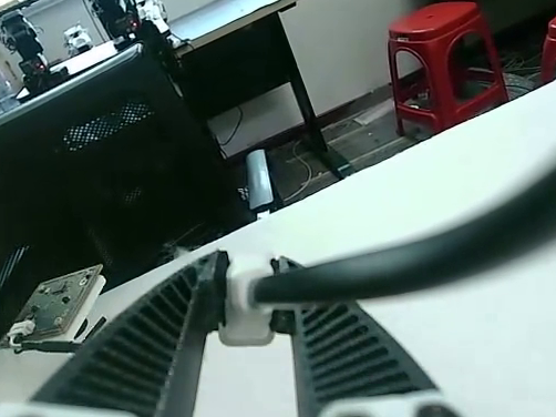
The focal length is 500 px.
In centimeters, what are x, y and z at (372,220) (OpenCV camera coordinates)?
(8.0, 1.0, 42.5)

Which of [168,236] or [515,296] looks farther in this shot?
[168,236]

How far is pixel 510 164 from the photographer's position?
417 mm

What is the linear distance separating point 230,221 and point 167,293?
1.792 feet

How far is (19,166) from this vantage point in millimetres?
498

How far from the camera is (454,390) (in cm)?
27.9

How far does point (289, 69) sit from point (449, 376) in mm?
1461

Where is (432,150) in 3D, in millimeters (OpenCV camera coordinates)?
(148, -56, 478)

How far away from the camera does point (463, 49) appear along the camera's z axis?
5.838 feet

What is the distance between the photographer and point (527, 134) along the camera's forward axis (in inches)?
17.41

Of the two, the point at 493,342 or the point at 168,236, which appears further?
the point at 168,236

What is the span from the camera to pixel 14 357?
17.99 inches

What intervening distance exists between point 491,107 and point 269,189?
46.77 inches

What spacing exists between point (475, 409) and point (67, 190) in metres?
0.456

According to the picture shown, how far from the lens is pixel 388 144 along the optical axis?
1.827 metres

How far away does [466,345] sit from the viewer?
0.977ft

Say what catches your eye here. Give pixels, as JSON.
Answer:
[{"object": "thick black cable", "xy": [440, 244]}, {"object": "small white plug", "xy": [244, 309]}]

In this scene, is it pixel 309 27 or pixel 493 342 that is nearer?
pixel 493 342
